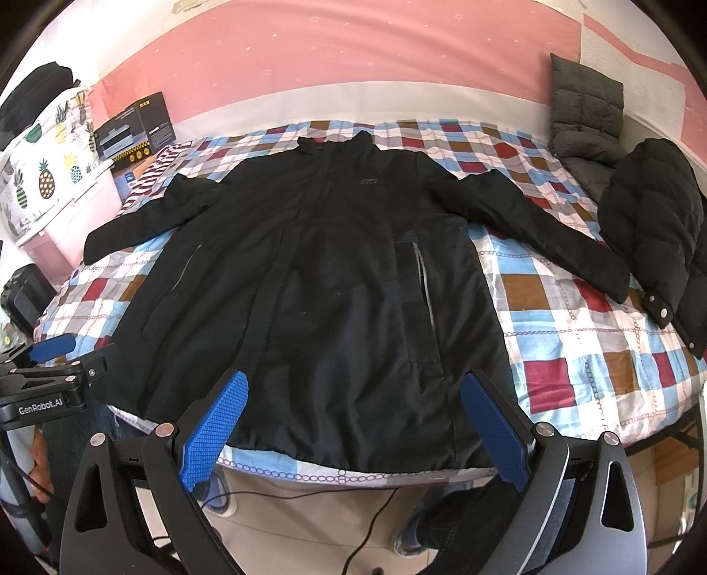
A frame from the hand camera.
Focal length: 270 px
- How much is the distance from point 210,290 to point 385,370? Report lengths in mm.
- About 235 mm.
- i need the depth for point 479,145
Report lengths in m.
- About 0.698 m.
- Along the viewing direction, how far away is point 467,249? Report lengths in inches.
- About 14.3 in.
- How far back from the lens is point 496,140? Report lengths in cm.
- About 70.8 cm.
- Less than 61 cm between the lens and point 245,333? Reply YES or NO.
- YES.
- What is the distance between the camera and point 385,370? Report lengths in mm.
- About 248 mm.
